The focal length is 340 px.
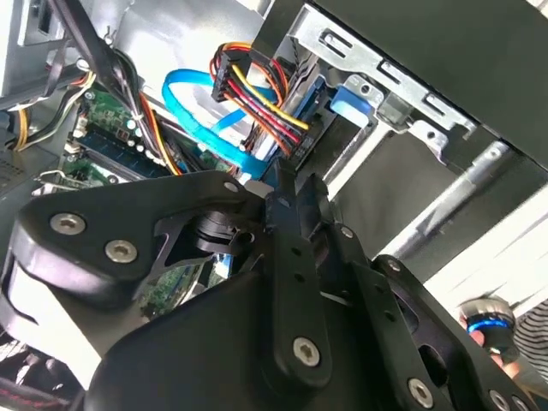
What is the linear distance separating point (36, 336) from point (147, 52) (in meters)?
0.28

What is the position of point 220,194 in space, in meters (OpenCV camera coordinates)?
(-0.016, -0.003, 0.107)

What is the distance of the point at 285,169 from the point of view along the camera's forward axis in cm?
14.8

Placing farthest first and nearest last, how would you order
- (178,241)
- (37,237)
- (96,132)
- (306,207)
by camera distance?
(96,132) > (306,207) > (178,241) > (37,237)

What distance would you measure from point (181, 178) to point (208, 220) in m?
0.01

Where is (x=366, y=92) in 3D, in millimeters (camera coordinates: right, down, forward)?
(39, -46, 140)

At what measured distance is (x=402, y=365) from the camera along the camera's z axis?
0.07 metres

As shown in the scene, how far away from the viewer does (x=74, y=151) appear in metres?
0.31

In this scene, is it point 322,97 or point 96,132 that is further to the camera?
point 96,132

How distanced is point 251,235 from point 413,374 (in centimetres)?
6.3

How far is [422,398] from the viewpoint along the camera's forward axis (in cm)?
6.6

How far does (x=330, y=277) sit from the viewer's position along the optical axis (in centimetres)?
11.0

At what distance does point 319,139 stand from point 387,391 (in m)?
0.11

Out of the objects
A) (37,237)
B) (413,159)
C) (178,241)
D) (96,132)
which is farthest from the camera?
(96,132)

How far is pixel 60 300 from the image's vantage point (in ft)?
0.21

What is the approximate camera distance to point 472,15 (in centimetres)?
11.0

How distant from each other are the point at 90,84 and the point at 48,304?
268 mm

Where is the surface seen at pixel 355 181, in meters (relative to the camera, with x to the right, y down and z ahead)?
(0.076, -0.020, 0.313)

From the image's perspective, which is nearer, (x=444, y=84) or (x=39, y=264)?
(x=39, y=264)

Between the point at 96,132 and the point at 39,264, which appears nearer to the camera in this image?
the point at 39,264

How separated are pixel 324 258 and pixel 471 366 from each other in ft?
0.17

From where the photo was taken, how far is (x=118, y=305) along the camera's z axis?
6.9 centimetres

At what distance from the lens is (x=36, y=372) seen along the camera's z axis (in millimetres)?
313
